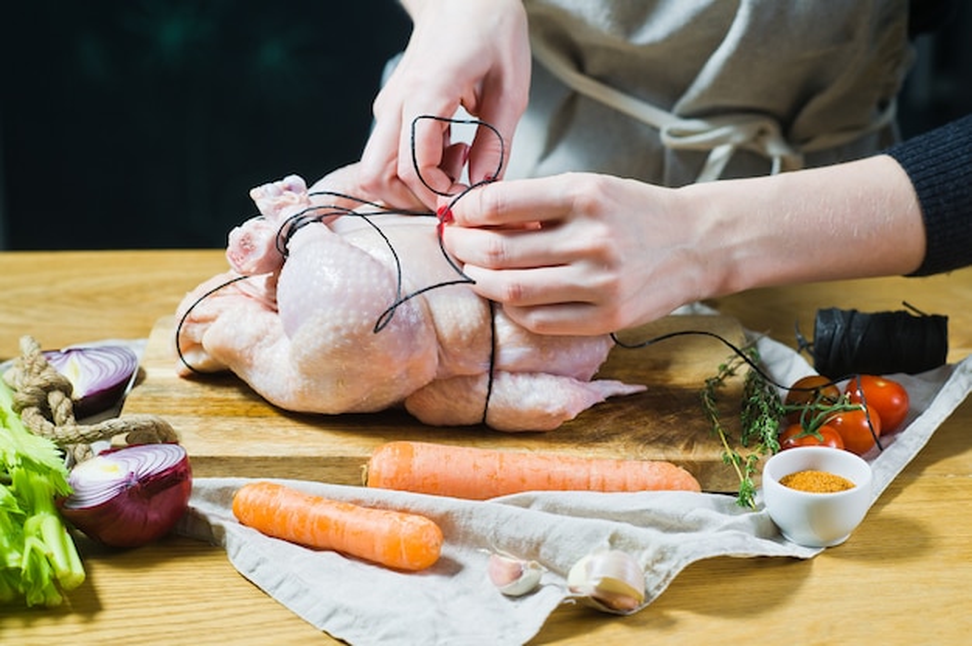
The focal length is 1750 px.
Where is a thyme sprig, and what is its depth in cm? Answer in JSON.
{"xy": [750, 420], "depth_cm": 105.9}
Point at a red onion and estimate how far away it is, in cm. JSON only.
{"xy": [129, 494], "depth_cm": 91.9}
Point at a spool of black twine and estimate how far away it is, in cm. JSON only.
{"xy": [878, 342], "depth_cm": 112.7}
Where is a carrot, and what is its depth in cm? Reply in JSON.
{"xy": [511, 472], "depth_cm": 99.4}
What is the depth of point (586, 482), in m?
0.997
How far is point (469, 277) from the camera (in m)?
1.036
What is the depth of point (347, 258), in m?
1.022
